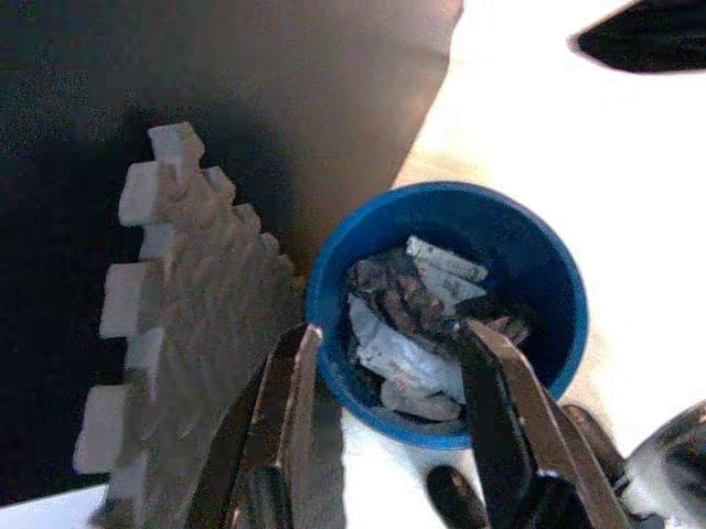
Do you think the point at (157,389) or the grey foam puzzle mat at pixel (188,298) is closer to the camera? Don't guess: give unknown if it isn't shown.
I'd say the point at (157,389).
